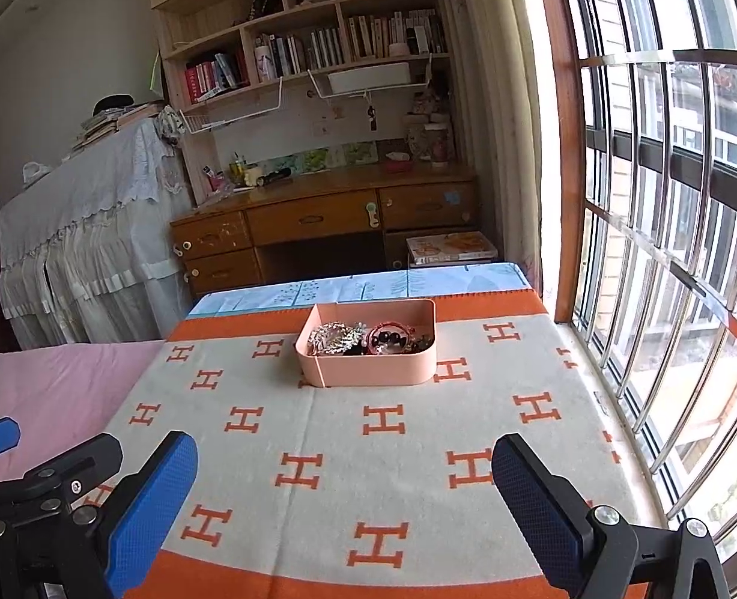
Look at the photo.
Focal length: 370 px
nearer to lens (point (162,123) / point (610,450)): Point (610,450)
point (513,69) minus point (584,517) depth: 0.612 m
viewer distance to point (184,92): 1.407 m
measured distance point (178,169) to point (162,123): 0.243 m
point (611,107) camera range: 0.684 m
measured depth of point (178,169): 1.484 m
